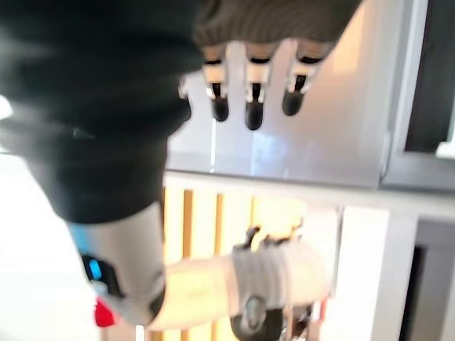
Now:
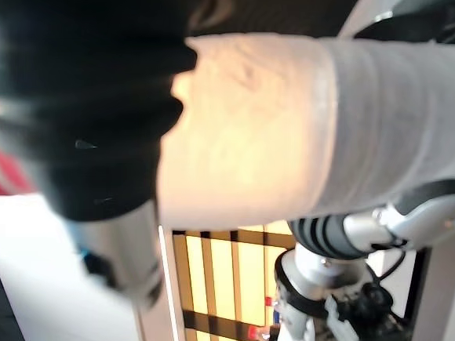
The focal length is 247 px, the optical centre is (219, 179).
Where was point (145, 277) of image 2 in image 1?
on the gripper
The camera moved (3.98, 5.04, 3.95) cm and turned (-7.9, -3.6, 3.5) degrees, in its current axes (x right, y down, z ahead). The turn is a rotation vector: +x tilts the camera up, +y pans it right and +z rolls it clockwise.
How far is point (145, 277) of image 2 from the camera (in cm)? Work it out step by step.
Same point in image 1: it moves with the camera, so can't triangulate
Depth by eye ≈ 11.0 cm
